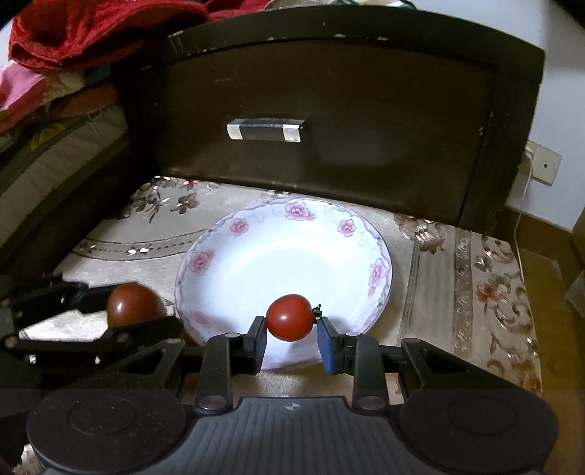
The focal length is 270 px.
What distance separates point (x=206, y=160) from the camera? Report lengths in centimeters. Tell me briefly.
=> In this image, the depth of point (x=206, y=160) is roughly 34.5 cm.
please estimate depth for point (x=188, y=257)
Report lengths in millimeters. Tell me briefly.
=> Point (x=188, y=257) is at a depth of 233 mm.
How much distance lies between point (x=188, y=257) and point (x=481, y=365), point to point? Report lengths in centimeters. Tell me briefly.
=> Between point (x=188, y=257) and point (x=481, y=365), the distance is 26.6 cm.
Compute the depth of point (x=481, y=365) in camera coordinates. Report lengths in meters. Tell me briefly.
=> The estimated depth of point (x=481, y=365) from the camera is 0.162 m.
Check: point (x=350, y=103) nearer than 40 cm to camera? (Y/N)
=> Y
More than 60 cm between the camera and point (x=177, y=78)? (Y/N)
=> N
